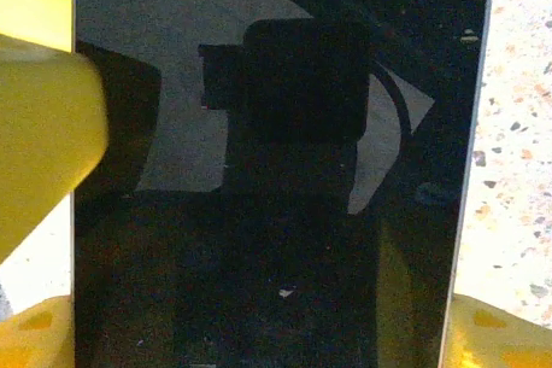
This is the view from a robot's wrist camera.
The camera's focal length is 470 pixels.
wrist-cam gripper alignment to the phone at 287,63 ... Right 4mm; up 52mm.
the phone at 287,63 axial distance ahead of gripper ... 6mm.
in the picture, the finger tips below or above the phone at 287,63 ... Below.
